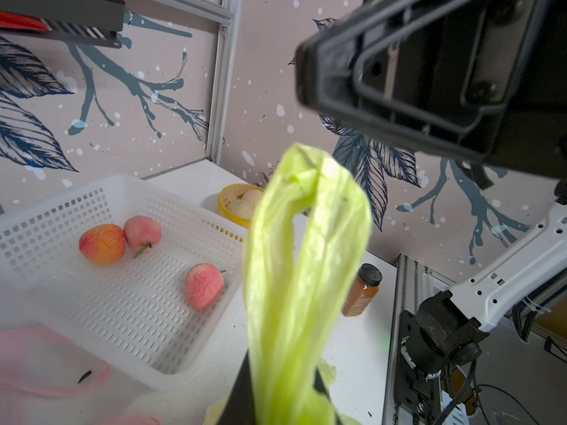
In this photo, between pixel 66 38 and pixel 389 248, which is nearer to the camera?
pixel 66 38

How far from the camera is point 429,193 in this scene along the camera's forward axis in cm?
65.2

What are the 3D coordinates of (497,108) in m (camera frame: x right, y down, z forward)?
(0.073, -0.033, 0.084)

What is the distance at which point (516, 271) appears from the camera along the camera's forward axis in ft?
1.139

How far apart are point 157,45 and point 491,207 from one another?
2.987ft

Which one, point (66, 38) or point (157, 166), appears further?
point (157, 166)

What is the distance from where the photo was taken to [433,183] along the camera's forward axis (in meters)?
0.638

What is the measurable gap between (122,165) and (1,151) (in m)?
0.232

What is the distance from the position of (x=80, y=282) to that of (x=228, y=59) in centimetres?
68.3

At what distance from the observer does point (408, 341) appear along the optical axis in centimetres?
45.8

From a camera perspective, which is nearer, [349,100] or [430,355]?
[349,100]

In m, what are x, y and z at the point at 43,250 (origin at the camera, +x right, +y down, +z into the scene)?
(-0.385, 0.057, 0.368)

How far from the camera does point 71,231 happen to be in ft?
1.326

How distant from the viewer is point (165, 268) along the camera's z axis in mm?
453

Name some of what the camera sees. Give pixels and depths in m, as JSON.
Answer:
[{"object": "white basket", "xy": [119, 294], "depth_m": 0.389}]

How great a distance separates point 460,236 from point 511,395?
323mm

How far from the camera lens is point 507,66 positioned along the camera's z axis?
79 mm

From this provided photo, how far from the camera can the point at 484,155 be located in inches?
3.61
